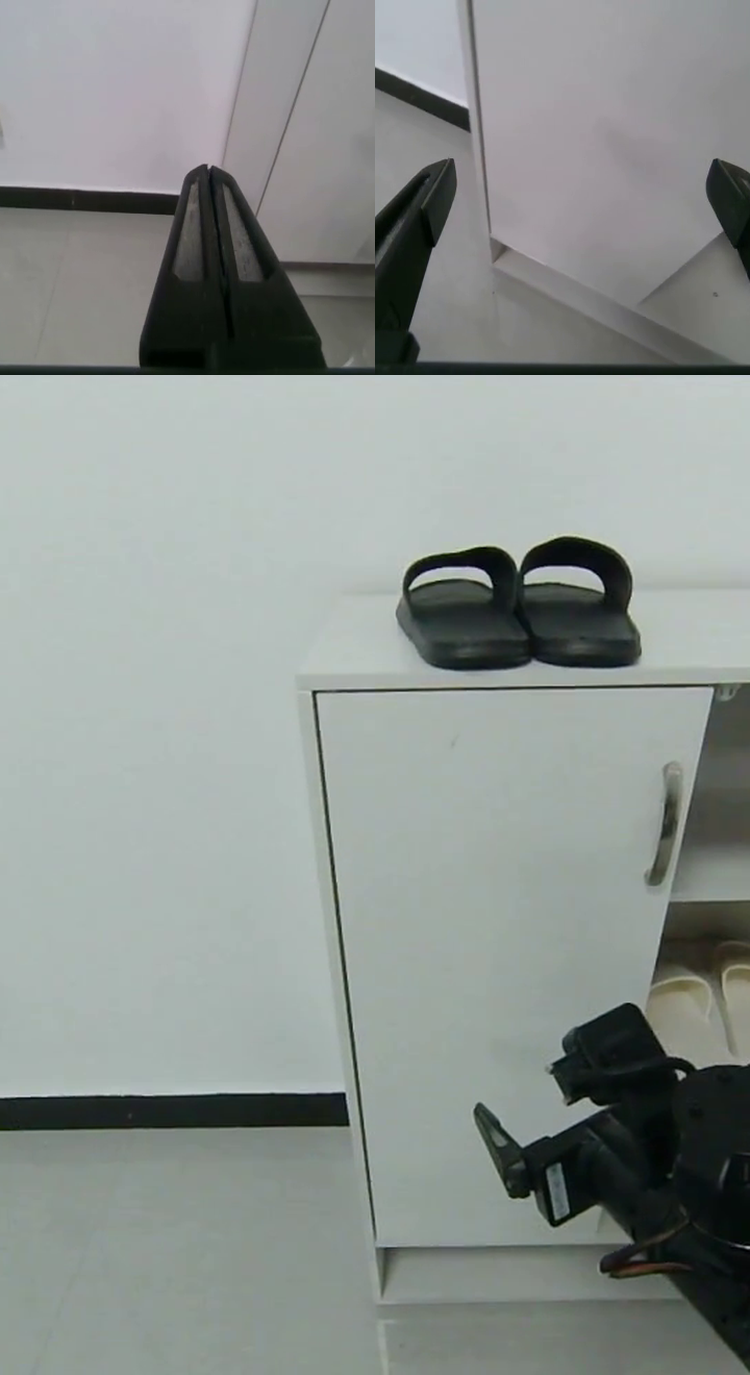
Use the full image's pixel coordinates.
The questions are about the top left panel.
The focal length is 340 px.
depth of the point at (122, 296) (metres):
0.838
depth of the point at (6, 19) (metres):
0.695
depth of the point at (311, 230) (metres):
0.743
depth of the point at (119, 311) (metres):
0.807
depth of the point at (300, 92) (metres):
0.528
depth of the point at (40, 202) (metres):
0.967
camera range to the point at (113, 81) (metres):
0.795
